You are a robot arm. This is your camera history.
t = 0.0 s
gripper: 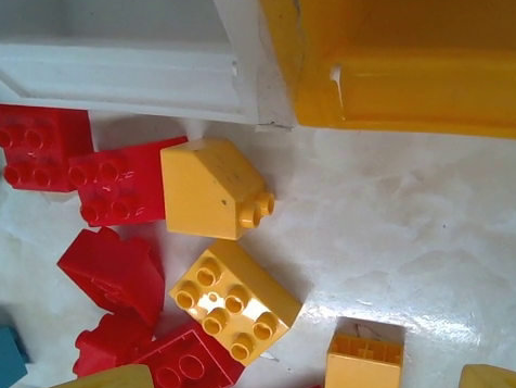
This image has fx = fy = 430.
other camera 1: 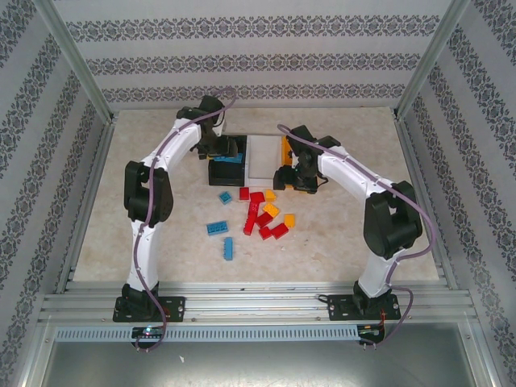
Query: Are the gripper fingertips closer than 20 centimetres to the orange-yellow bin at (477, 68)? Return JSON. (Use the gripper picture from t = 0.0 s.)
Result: {"value": true}
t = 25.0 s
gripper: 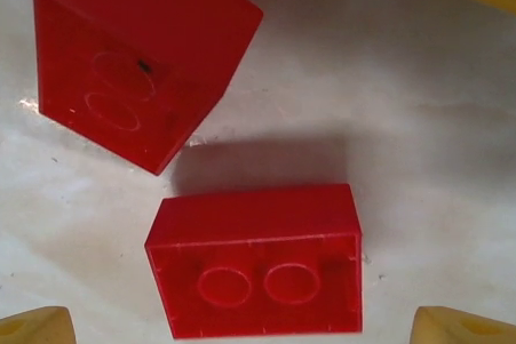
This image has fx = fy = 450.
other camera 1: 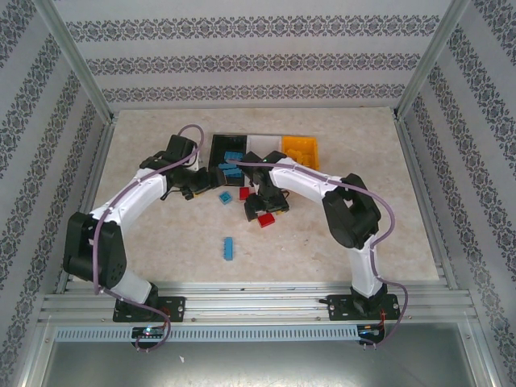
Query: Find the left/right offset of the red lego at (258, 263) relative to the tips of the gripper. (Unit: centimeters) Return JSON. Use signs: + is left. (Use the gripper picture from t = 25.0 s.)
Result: {"left_cm": -0.3}
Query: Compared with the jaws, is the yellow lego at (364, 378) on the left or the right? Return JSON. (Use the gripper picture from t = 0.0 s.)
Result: {"value": "right"}
